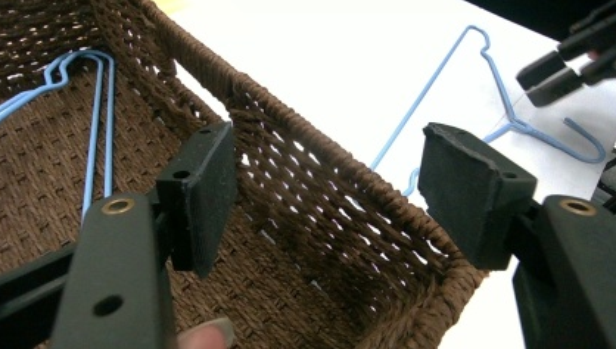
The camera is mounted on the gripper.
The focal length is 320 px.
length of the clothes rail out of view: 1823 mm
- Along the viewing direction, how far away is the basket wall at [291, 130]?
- 6.3 inches
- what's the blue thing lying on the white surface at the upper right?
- it's a blue clothes hanger.
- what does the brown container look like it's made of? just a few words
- woven brown wicker or cord
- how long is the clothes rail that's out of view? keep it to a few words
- 1823 mm
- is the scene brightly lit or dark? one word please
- bright
